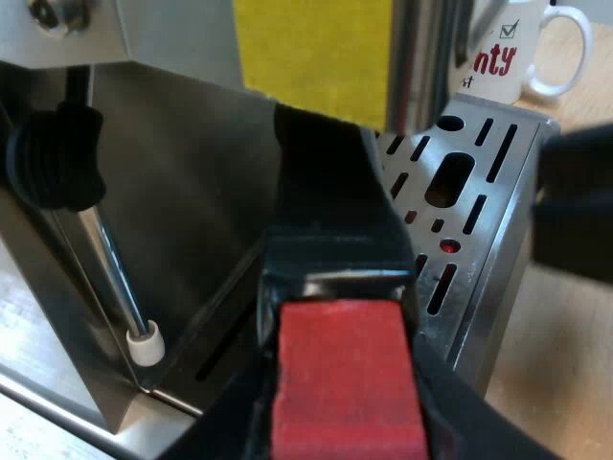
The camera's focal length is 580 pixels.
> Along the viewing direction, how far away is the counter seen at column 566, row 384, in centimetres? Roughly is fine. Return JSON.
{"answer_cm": 31}
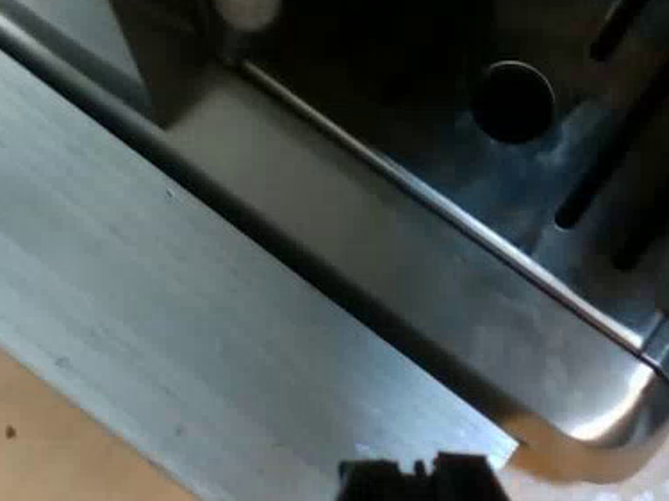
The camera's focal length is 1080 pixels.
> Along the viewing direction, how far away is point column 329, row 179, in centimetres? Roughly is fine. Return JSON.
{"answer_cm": 23}
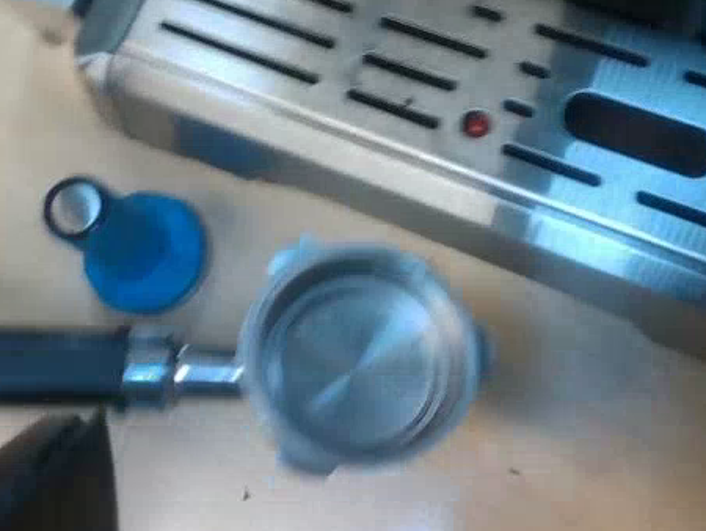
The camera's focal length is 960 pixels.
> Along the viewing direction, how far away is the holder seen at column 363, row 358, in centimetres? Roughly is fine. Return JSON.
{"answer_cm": 28}
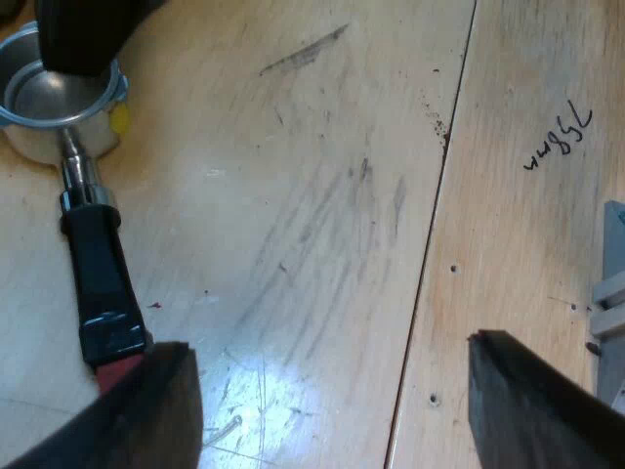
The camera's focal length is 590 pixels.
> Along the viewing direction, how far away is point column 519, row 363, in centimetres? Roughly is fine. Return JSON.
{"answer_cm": 10}
